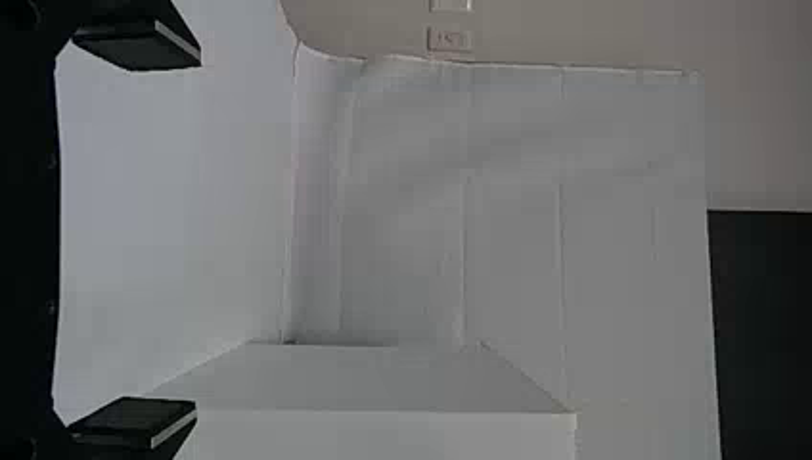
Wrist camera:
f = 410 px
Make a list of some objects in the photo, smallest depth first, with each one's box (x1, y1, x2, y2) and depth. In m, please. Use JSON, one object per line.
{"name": "white folded panel", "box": [308, 58, 718, 460], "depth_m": 0.966}
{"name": "black panel", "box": [709, 211, 812, 460], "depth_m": 1.020}
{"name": "white wall switch", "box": [429, 27, 473, 54], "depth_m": 1.115}

